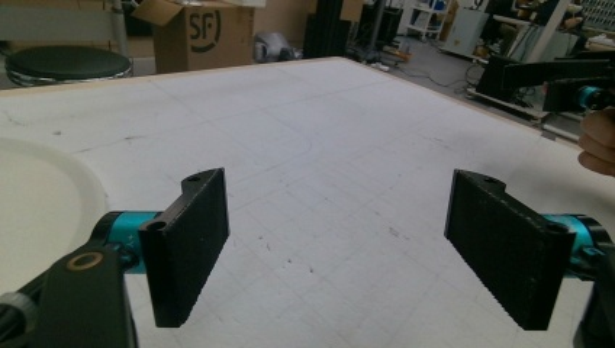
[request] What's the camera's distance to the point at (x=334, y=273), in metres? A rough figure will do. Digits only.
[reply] 0.19
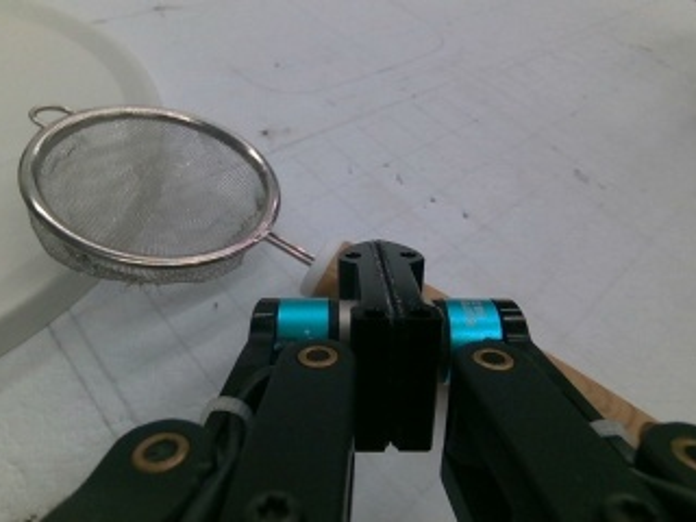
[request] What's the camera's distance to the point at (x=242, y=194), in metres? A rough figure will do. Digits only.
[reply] 0.14
